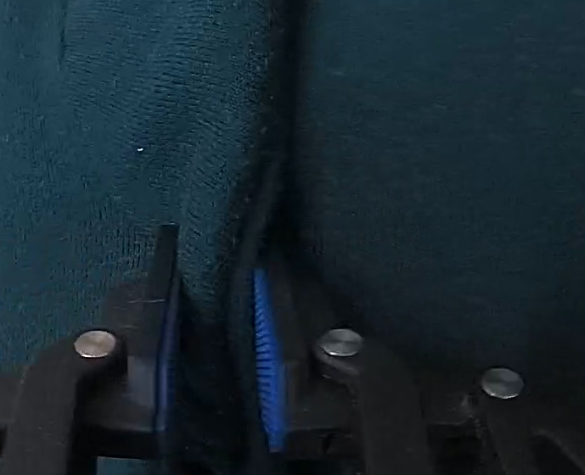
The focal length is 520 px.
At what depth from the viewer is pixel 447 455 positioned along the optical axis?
0.257ft

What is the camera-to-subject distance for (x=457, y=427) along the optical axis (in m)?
0.078

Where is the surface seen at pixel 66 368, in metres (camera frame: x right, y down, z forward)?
(-0.035, 0.023, 0.078)

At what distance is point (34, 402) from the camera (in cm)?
6.9

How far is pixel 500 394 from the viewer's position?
80 mm

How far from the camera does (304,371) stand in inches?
3.38

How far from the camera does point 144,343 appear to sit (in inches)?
3.73

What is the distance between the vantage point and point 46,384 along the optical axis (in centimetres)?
7.3

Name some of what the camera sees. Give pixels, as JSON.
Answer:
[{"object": "dark green garment", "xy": [528, 114]}]

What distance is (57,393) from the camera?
0.235 feet
